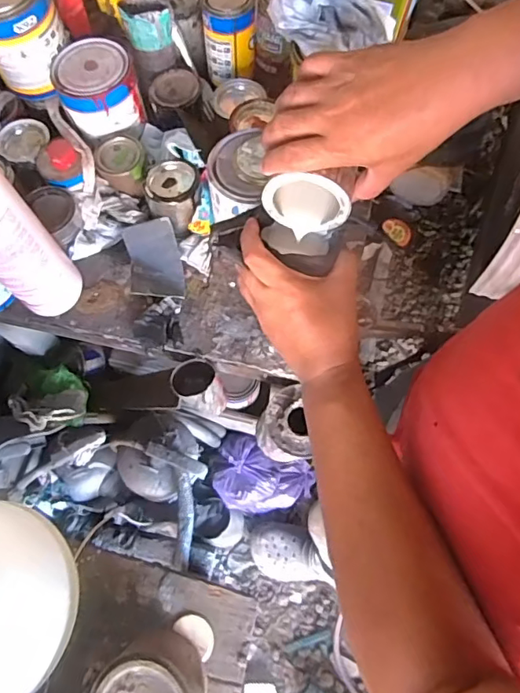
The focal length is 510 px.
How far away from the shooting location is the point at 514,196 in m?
1.04

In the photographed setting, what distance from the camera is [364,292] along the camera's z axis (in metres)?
1.59

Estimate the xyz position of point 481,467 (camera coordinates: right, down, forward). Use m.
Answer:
(0.138, 0.075, 0.342)

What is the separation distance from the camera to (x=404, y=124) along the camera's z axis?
357 mm

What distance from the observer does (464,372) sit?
1.235 ft

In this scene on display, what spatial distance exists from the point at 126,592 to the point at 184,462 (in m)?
0.42

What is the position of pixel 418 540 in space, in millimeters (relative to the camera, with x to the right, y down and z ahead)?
(104, 129, 362)

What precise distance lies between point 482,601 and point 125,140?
2.004ft

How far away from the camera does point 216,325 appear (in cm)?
62.9

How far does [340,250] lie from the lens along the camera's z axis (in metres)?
0.46

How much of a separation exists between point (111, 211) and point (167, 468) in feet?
1.60

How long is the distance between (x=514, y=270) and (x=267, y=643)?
1.01m

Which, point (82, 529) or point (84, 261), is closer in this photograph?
point (84, 261)

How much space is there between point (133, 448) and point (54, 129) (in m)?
0.54

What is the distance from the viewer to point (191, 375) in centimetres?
72.5

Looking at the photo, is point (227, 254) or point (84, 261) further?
point (84, 261)

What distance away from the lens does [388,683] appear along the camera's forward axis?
1.039ft

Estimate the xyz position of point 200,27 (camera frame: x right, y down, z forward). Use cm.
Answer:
(-8.4, -44.8, 67.1)

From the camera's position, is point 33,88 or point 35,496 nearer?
point 33,88

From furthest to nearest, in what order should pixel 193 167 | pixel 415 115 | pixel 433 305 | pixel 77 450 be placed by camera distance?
pixel 433 305 → pixel 77 450 → pixel 193 167 → pixel 415 115

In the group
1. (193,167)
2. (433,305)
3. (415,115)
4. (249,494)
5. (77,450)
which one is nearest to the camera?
(415,115)

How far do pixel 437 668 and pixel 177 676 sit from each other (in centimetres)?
17.2

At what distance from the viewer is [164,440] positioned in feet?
2.98
